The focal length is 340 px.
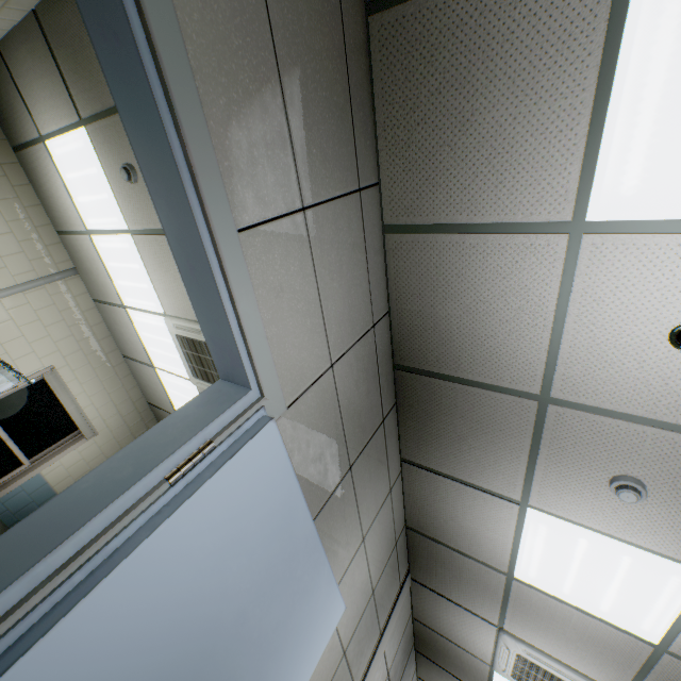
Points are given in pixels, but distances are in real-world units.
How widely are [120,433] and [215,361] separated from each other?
5729 mm

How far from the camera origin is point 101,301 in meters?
5.06

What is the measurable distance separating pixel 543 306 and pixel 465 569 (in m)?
2.86

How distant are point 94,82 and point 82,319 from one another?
3480 mm

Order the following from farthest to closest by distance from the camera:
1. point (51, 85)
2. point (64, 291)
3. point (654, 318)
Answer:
point (64, 291) > point (51, 85) > point (654, 318)

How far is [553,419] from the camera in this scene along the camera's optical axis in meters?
2.07

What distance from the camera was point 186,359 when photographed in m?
4.25

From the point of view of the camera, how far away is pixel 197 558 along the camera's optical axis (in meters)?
1.13

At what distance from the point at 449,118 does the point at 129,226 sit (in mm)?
3404

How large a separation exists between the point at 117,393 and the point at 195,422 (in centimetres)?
555

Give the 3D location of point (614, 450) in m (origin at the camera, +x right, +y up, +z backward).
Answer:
(1.57, -0.63, -1.96)

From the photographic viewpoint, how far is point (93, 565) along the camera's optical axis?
93 centimetres

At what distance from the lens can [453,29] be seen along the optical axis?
1451 mm

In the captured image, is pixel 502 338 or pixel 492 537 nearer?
pixel 502 338

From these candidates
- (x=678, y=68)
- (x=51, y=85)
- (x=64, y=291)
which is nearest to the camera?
(x=678, y=68)

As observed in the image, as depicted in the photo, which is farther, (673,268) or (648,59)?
(673,268)

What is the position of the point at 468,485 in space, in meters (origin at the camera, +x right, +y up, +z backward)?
(1.03, -1.17, -2.75)

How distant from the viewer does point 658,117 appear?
1.26m

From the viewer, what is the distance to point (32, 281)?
4.55 metres

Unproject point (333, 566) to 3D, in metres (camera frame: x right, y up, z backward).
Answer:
(-0.05, -1.52, -2.29)

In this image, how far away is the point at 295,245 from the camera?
146 centimetres

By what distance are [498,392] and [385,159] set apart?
1564 millimetres

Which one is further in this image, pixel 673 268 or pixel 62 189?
pixel 62 189
